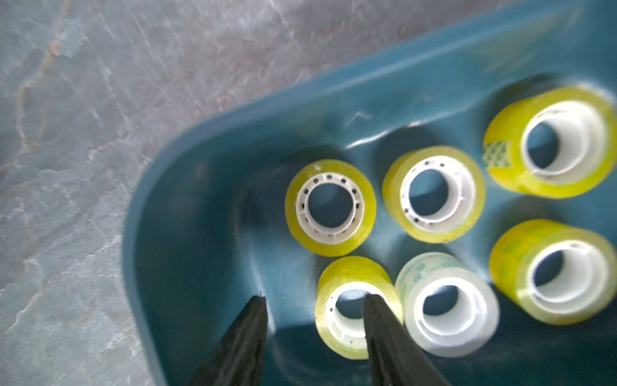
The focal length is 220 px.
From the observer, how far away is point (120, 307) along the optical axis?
0.156 metres

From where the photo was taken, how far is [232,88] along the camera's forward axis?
133mm

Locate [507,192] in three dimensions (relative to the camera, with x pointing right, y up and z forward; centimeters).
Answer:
(11.2, -0.3, 12.2)

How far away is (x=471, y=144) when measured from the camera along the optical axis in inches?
4.78

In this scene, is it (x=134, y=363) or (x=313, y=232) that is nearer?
(x=313, y=232)

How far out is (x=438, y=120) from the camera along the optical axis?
0.398 ft

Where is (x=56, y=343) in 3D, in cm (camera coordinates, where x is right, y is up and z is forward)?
(-19.4, -11.1, 16.4)

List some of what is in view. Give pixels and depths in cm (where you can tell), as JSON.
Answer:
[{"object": "storage box", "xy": [186, 233]}, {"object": "yellow roll", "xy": [334, 334], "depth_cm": 12.1}]

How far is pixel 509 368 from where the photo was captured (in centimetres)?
11.8

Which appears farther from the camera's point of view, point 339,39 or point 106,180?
point 106,180

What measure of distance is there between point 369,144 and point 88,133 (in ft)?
0.610

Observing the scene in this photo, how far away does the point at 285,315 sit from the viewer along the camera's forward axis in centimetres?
14.0

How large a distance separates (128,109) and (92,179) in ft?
0.175

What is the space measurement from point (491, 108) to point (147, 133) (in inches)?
8.19

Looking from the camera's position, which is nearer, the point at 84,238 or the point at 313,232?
the point at 313,232

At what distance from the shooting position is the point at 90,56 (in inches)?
5.49

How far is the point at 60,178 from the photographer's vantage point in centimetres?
15.0

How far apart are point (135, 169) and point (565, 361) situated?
0.277 m
